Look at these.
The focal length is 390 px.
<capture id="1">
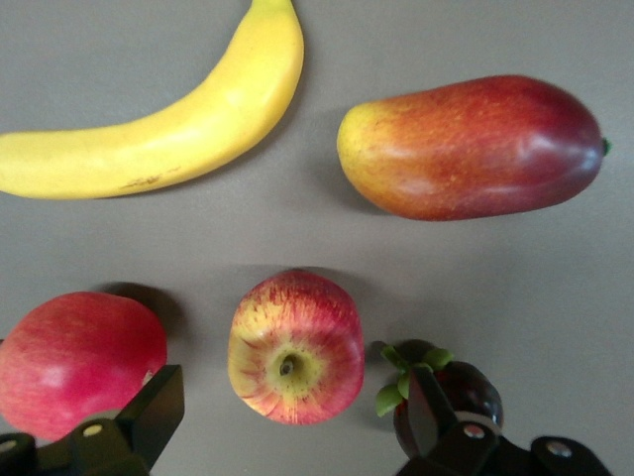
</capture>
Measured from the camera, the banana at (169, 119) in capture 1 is 18cm away.
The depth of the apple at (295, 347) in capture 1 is 17cm.
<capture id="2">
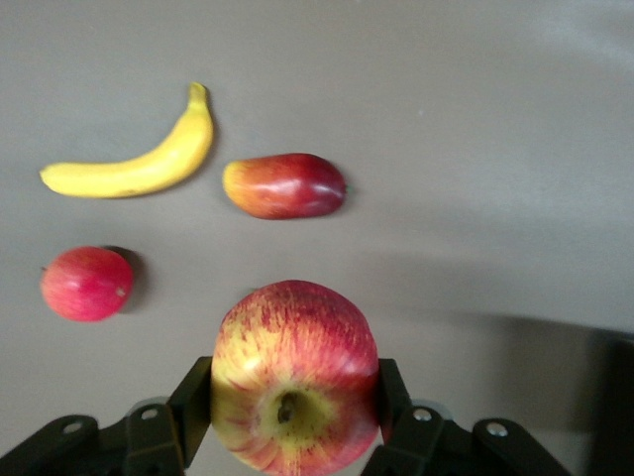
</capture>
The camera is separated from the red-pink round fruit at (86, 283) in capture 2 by 36cm.
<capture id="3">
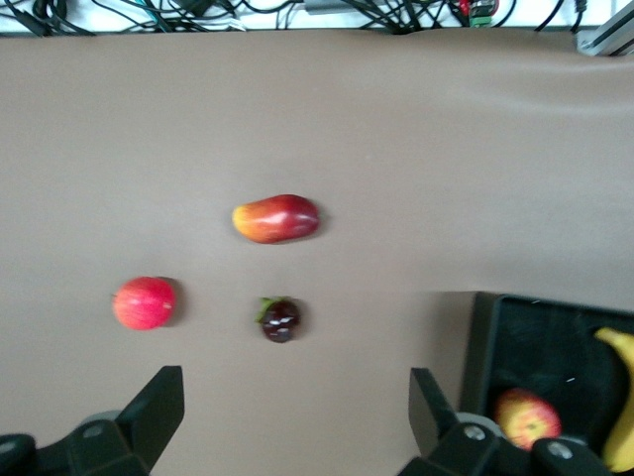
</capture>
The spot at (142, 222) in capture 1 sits 23cm from the camera.
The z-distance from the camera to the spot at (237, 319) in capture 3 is 58cm.
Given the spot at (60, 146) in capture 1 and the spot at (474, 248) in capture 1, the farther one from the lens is the spot at (474, 248) in capture 1.
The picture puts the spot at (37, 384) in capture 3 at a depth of 60cm.
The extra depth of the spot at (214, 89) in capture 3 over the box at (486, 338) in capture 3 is 11cm.
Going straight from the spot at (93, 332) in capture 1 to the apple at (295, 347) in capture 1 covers 10cm.
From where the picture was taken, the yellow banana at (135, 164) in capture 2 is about 38cm away.
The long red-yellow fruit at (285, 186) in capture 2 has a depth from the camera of 36cm.
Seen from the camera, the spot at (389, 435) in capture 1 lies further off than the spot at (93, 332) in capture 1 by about 7cm.
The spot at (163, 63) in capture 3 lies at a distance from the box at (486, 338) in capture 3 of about 60cm.
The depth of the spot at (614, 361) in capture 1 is 24cm.
